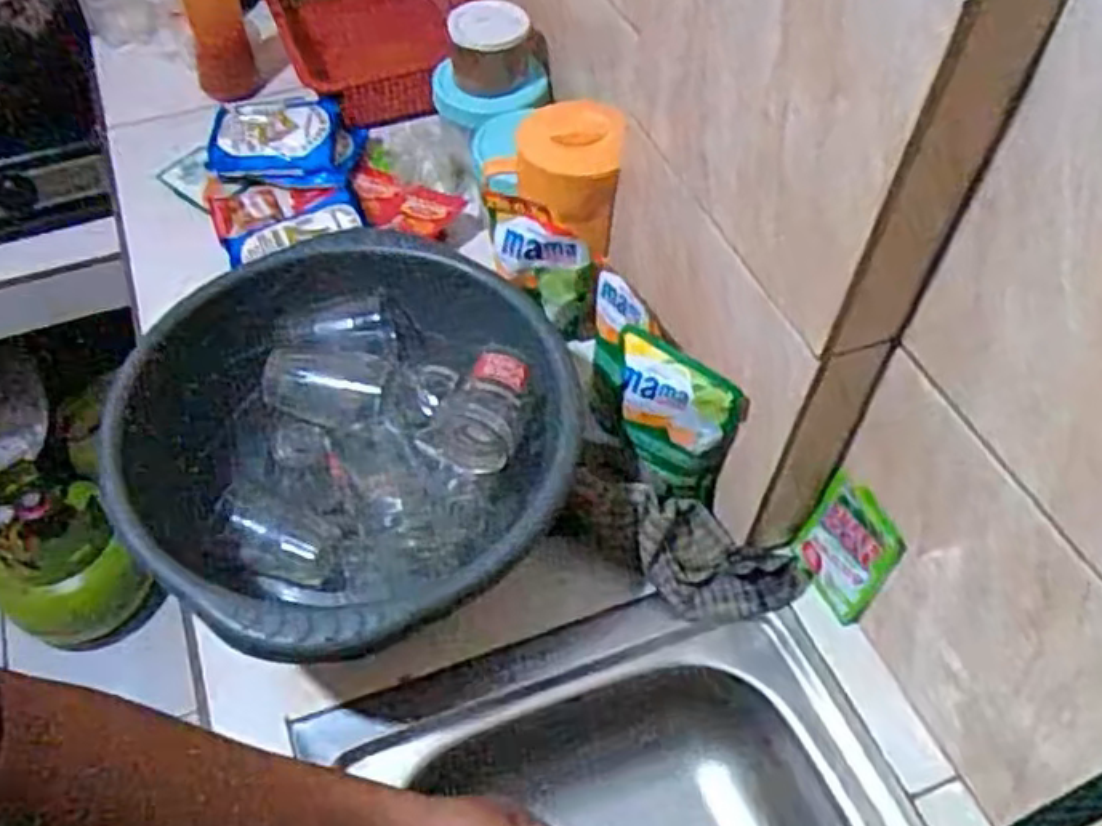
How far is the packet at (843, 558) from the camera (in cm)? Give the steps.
Edge pixels: (878, 500), (817, 591)
Physical size ≈ 8.5 cm
Size in pixels = √((878 - 817)² + (591 - 500)²) = 110 px
Focal length ≈ 970 px
Depth = focal length × physical size / size in pixels = 970 × 8.5 / 110 = 75.0 cm
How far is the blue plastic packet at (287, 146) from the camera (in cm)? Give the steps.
Edge pixels: (208, 141), (365, 140)
Physical size ≈ 18.9 cm
Size in pixels = √((365 - 208)² + (141 - 140)²) = 157 px
Depth = focal length × physical size / size in pixels = 970 × 18.9 / 157 = 116.8 cm
